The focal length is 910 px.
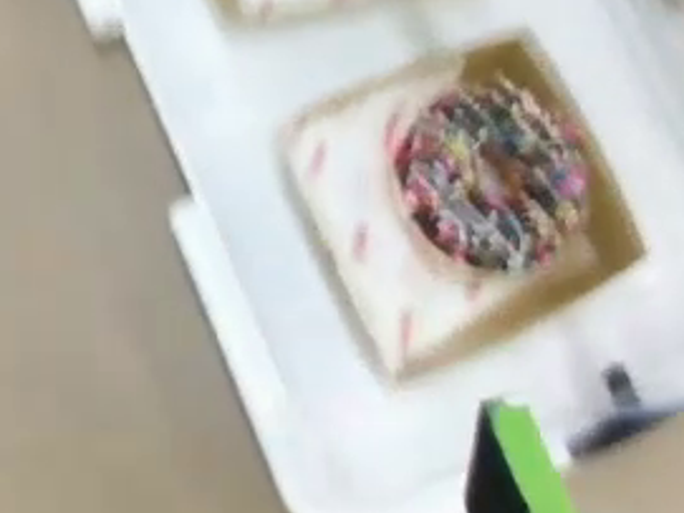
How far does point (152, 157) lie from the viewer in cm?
43.5

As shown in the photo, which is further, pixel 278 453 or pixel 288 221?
pixel 288 221

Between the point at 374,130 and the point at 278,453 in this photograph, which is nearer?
the point at 278,453

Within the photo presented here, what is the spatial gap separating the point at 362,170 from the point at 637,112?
16.4 centimetres

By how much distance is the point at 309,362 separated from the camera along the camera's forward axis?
0.421 m

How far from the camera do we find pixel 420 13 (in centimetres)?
47.0

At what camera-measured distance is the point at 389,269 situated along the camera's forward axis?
1.426 ft

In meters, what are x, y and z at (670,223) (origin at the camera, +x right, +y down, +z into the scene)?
(0.177, -0.015, 0.475)

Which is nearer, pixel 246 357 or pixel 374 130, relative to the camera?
pixel 246 357

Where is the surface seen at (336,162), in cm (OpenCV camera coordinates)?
(-0.2, -4.4, 43.8)

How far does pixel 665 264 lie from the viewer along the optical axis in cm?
46.9

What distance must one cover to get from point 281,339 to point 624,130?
0.713 ft

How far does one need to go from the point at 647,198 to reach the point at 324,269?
0.593 feet

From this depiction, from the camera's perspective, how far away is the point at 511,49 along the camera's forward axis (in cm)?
44.6

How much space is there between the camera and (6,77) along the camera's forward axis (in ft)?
1.406

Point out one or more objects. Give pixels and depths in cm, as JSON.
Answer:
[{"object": "sprinkled donut", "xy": [493, 173], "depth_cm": 42.4}]

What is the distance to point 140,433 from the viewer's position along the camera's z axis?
1.344 ft

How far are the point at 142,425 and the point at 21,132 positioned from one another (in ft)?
0.504
